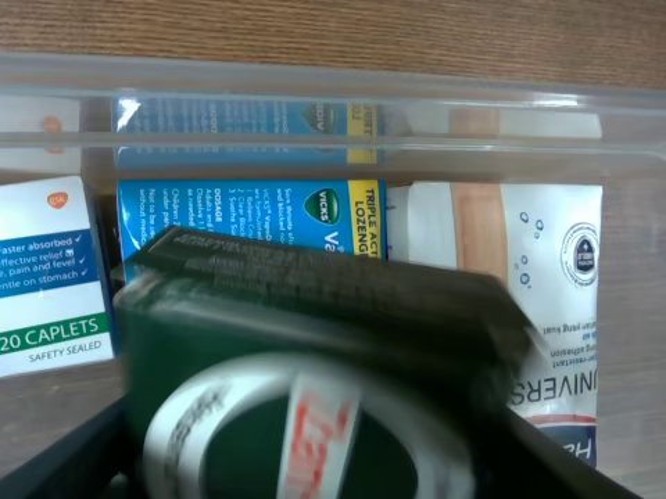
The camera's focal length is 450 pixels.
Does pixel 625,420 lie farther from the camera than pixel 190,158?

Yes.

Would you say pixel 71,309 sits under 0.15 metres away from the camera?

Yes.

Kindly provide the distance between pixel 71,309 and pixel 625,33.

0.267 metres.

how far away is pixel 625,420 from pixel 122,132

0.264 metres.

